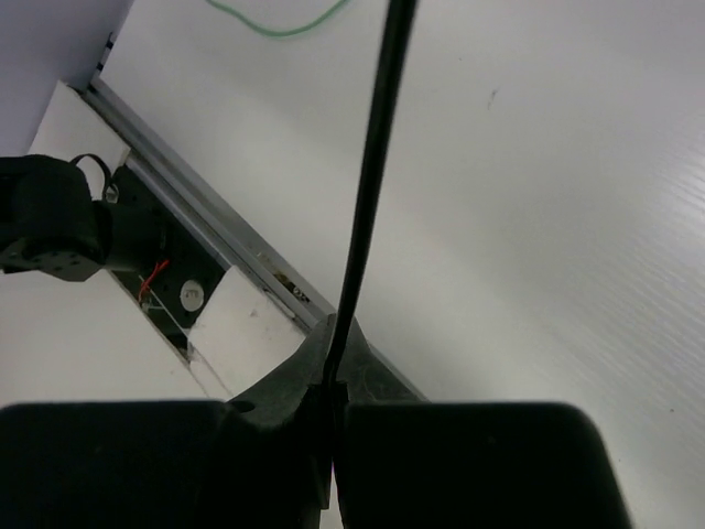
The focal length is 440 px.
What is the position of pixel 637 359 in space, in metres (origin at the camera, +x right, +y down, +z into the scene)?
(0.157, 0.051, 0.239)

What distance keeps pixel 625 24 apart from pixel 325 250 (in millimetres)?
240

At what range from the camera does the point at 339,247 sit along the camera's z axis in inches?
13.24

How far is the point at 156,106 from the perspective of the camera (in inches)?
17.81

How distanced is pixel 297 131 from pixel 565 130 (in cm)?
20.4

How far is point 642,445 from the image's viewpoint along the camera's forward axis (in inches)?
9.27

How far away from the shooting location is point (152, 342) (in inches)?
17.22

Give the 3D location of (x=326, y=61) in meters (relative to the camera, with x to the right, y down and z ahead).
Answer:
(-0.023, -0.168, 0.352)

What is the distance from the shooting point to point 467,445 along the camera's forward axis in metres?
0.031

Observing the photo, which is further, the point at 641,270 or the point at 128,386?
the point at 128,386

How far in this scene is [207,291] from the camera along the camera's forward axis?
15.56 inches

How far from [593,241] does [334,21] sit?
260 mm

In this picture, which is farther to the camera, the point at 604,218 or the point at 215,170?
the point at 215,170

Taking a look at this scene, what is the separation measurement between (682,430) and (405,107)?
0.259 meters

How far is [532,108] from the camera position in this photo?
0.897 ft

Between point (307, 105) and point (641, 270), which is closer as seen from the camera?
point (641, 270)

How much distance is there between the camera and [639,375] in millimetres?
238
